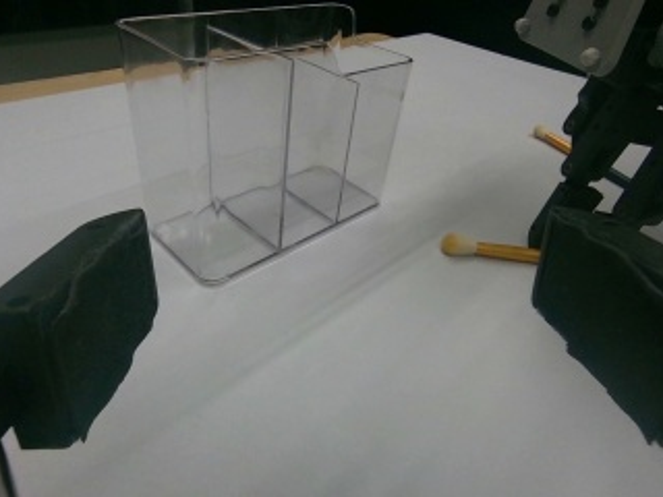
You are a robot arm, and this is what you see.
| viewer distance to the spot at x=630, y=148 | 39.7 cm |
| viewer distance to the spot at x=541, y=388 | 18.3 cm |
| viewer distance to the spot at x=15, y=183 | 25.6 cm |
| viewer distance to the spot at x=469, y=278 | 23.4 cm |
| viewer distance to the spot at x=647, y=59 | 18.4 cm |
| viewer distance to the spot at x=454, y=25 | 117.1 cm |
